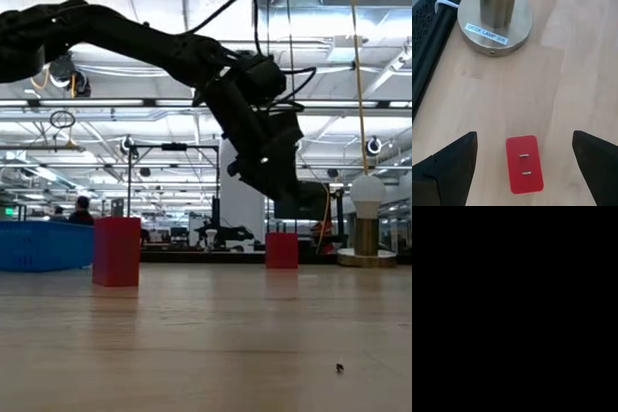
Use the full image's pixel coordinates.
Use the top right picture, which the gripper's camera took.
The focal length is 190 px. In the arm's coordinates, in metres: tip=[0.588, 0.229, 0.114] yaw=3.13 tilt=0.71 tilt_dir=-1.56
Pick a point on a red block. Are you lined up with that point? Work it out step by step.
Red block: at (524, 163)
Going straight down, the gripper lands at: (521, 147)
Error right in the image ~ 0.002 m
Error up in the image ~ -0.013 m
Image right, in the arm's axes = (cos(yaw), sin(yaw)) = (cos(3.13), sin(3.13)) = (-1.000, 0.012)
Image up, in the arm's axes = (-sin(yaw), cos(yaw)) = (-0.012, -1.000)
Move = error right * image right + error up * image up = 0.002 * (-1.000, 0.012) + (-0.013) * (-0.012, -1.000) = (-0.002, 0.013) m
Target = tip + move = (0.588, 0.229) + (-0.002, 0.013) = (0.586, 0.242) m
Distance to move = sqrt((-0.002)**2 + 0.013**2) = 0.013 m
Lined up (within 0.02 m)? 0.013 < 0.02, so yes
